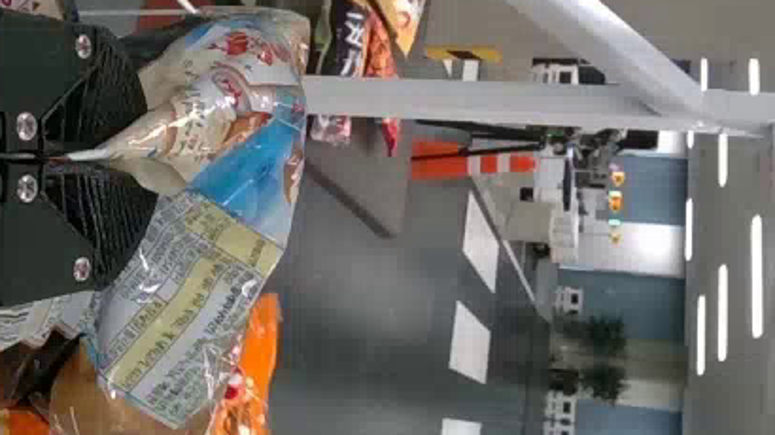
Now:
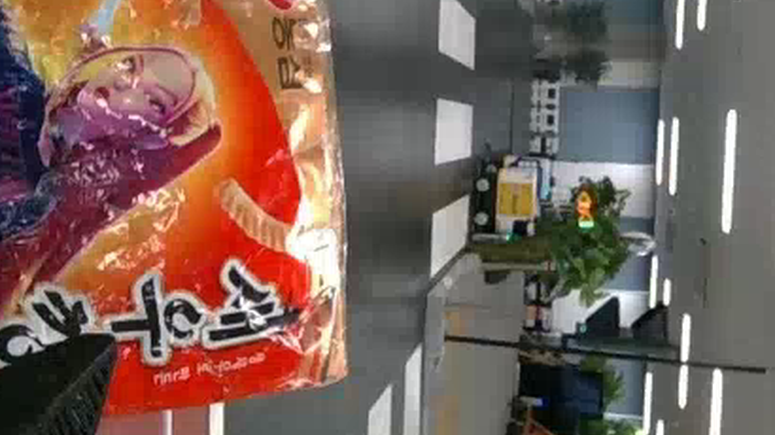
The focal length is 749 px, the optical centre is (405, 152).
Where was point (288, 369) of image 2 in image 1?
out of view
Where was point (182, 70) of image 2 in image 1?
out of view
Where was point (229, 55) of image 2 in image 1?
out of view
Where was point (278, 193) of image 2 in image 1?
out of view
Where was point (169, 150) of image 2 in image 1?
out of view
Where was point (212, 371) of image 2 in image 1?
out of view
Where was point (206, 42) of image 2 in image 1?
out of view
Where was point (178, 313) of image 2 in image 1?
out of view
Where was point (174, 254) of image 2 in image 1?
out of view
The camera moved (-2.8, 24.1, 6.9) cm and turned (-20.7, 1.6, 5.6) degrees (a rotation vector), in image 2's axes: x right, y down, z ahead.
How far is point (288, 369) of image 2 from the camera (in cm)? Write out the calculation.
Match in image 1: out of view, so can't triangulate
Depth by eye: about 25.2 cm
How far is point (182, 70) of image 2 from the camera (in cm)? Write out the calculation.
Match in image 1: out of view, so can't triangulate
Depth by eye: about 23.4 cm
